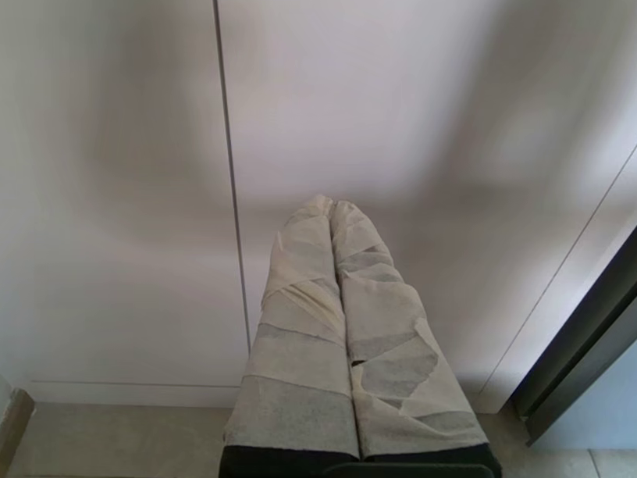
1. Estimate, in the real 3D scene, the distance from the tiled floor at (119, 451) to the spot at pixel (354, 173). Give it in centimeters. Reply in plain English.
A straight line from the tiled floor at (119, 451) to the spot at pixel (354, 173) would be 82.1 centimeters long.
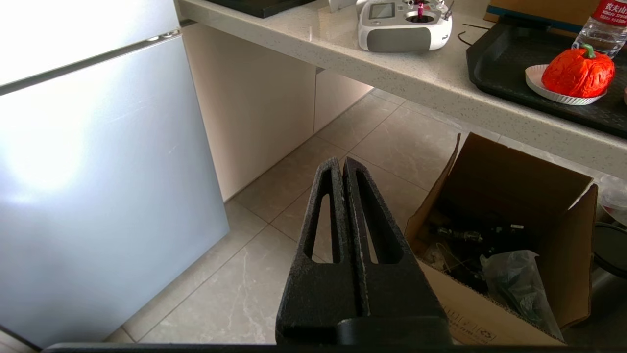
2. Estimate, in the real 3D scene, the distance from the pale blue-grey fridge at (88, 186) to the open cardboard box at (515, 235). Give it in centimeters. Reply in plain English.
A straight line from the pale blue-grey fridge at (88, 186) to the open cardboard box at (515, 235) would be 130.6 centimeters long.
